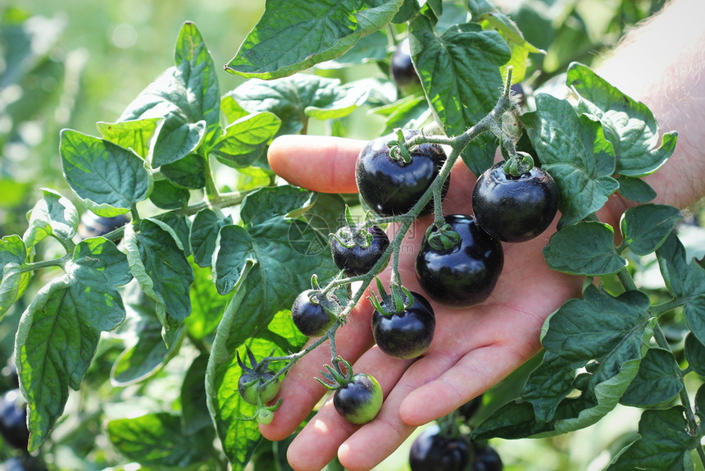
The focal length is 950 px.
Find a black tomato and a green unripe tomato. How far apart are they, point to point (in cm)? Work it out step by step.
Black tomato: pixel (461, 265), depth ≈ 38.8 cm
Green unripe tomato: pixel (256, 388), depth ≈ 38.8 cm
Difference across the image ≈ 9.7 cm
Depth difference = 38.8 - 38.8 = 0.0 cm
Total distance = sqrt(difference across the image^2 + depth difference^2) = sqrt(9.7^2 + 0.0^2) = 9.7 cm
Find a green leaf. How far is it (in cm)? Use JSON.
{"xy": [67, 331], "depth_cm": 37.4}
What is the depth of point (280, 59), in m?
0.35
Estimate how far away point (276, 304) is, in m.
0.40
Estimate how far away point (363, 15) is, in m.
0.35
